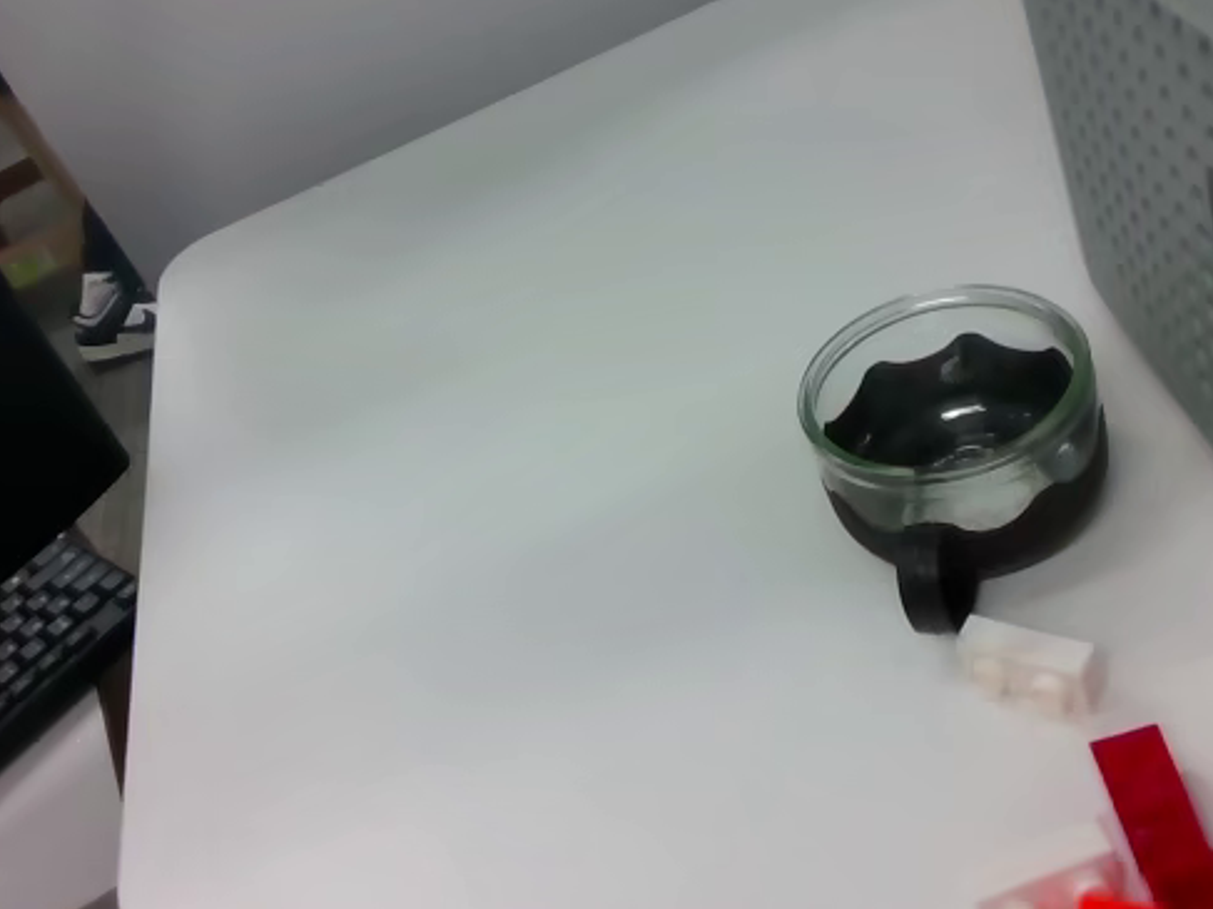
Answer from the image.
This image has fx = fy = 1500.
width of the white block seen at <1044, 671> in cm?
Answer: 1.7
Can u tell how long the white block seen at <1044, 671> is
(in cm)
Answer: 3.4
